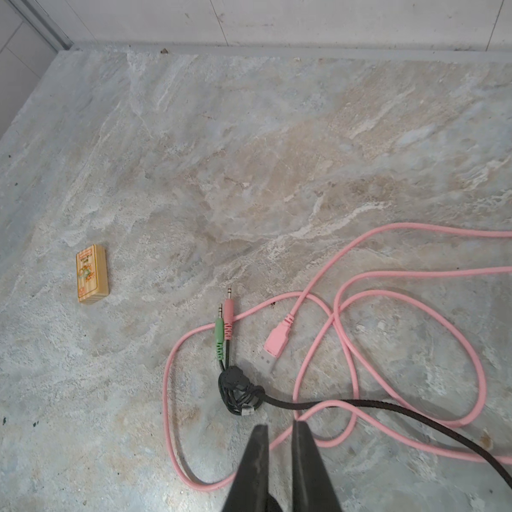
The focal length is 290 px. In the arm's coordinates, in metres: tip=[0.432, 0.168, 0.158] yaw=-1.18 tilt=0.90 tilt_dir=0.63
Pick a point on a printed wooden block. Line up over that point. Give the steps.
Printed wooden block: at (91, 274)
Going straight down, the gripper lands at: (329, 420)
Offset right in the image: about -0.248 m
Offset up in the image: about 0.138 m
Image right, in the arm's axes = (cos(yaw), sin(yaw)) = (cos(-1.18), sin(-1.18)) = (0.381, -0.925)
Image up, in the arm's axes = (-sin(yaw), cos(yaw)) = (0.925, 0.381)
Move = offset right * image right + offset up * image up = -0.248 * (0.381, -0.925) + 0.138 * (0.925, 0.381) = (0.033, 0.282) m
Target = tip + move = (0.432, 0.168) + (0.033, 0.282) = (0.465, 0.450) m
Length of the move = sqrt(0.033^2 + 0.282^2) = 0.284 m
Lined up to begin with (within 0.02 m)? 0.284 >= 0.02, so no
